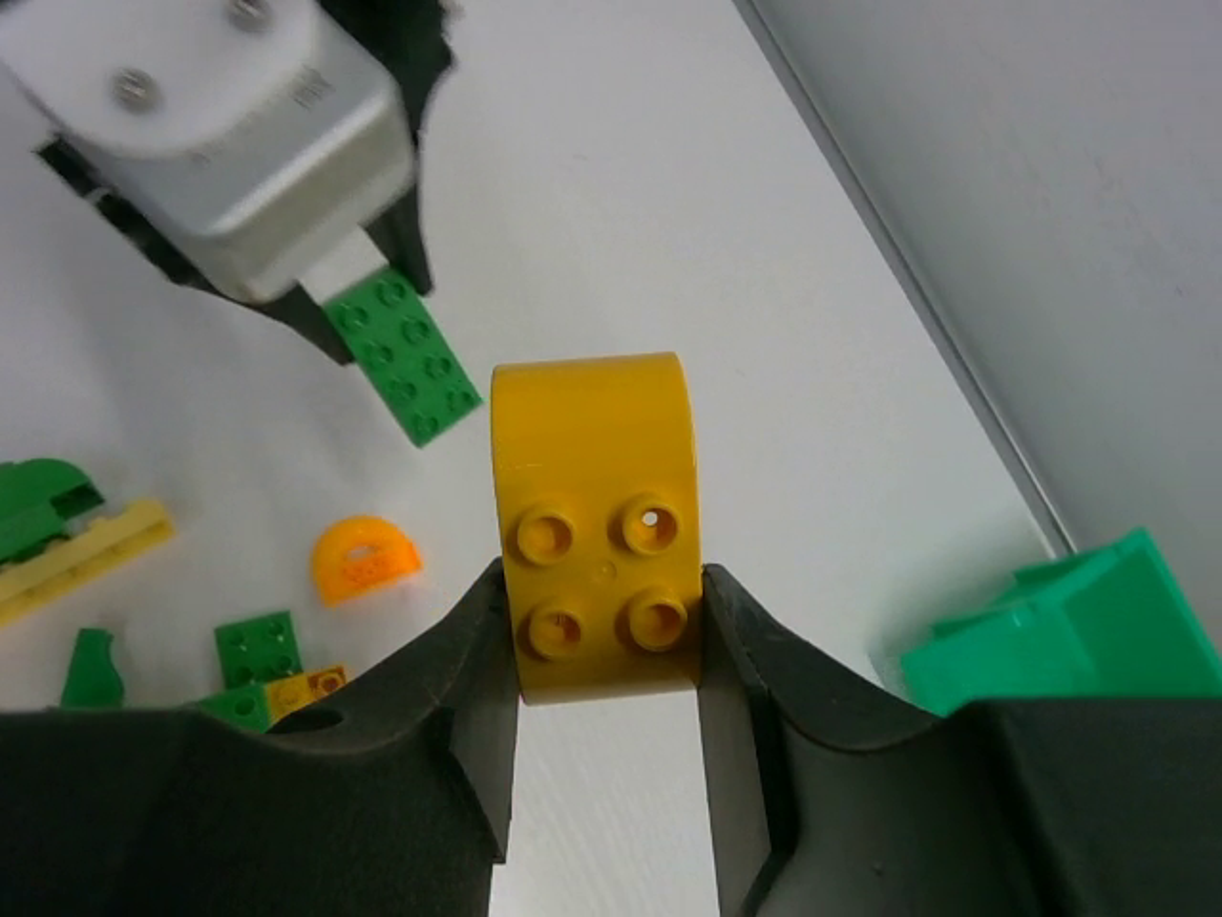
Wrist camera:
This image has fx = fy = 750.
Tell me how wide the yellow brick near (592, 434) is.
=> 1.2 in.
Determine the physical width of the small green brick near (384, 323).
=> 1.2 in.
please estimate depth for the yellow brick near (592, 434)
=> 4.6 in.
From the image, estimate how long the yellow brick near (592, 434) really is.
=> 2.3 in.
